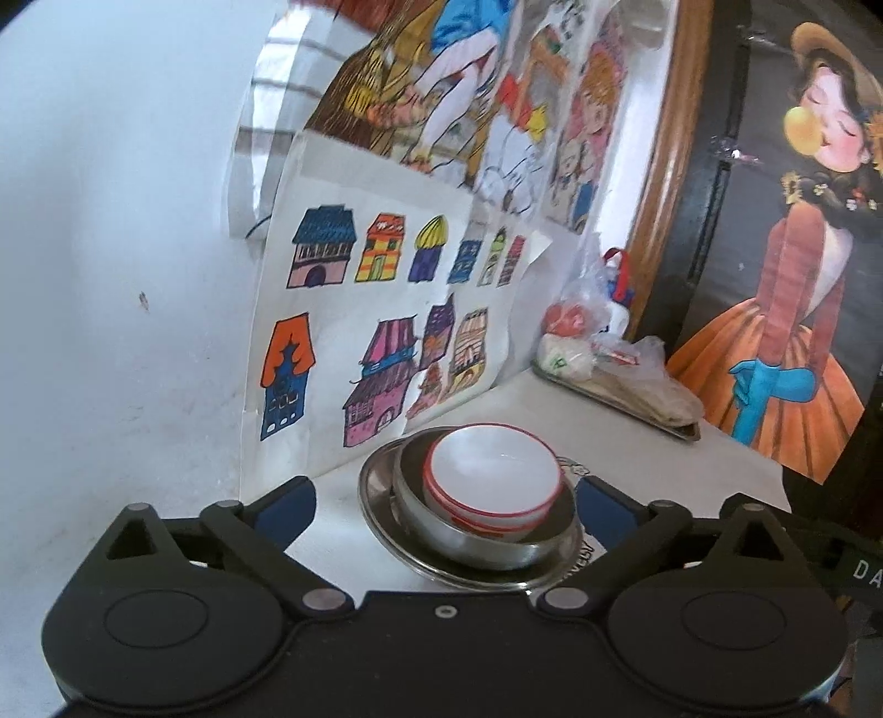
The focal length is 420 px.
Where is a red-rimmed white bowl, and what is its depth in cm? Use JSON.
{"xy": [495, 477], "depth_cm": 25.9}
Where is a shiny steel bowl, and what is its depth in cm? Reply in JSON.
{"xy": [479, 552], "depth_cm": 21.8}
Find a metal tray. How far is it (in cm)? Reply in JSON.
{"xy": [688, 432], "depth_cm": 57.1}
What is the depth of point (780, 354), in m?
0.77
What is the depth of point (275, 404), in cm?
24.5
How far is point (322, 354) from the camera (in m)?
0.27
